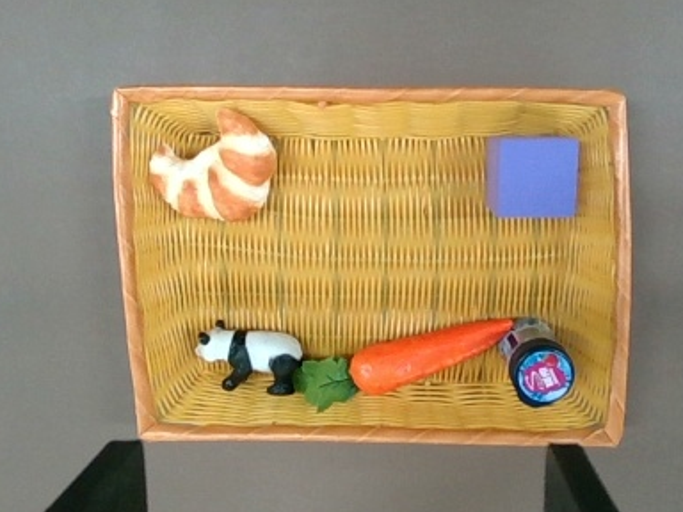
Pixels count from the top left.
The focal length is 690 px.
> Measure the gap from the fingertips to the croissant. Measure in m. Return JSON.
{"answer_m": 0.411}
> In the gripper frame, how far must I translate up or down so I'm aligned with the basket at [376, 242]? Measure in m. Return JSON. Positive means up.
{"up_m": 0.008}
